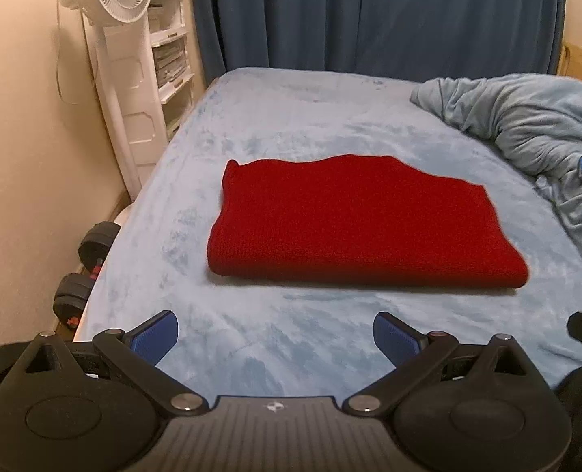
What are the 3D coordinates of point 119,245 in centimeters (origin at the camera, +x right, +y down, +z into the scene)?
(-28.2, 1.5, 44.5)

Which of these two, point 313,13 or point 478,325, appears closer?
point 478,325

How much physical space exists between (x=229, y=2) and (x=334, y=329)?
1383mm

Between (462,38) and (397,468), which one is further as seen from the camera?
(462,38)

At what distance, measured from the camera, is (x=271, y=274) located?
0.39 m

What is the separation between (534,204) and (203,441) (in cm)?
85.3

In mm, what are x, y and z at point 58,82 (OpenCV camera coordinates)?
(-720, -496, 652)

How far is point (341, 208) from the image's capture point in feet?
1.50

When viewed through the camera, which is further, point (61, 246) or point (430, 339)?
point (61, 246)

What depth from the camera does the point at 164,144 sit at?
1.07m

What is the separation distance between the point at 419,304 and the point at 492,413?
14.54 inches

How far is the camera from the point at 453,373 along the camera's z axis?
83 mm

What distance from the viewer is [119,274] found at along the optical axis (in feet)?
1.30

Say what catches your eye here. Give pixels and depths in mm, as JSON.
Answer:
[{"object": "red knit garment", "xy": [358, 221], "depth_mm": 437}, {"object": "bed", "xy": [286, 124], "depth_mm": 804}, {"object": "dark blue curtain", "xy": [367, 18], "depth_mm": 1125}]

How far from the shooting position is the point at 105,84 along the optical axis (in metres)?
0.74

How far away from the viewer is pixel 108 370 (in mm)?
78

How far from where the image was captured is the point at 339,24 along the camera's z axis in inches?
45.38

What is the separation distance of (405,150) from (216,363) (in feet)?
2.21
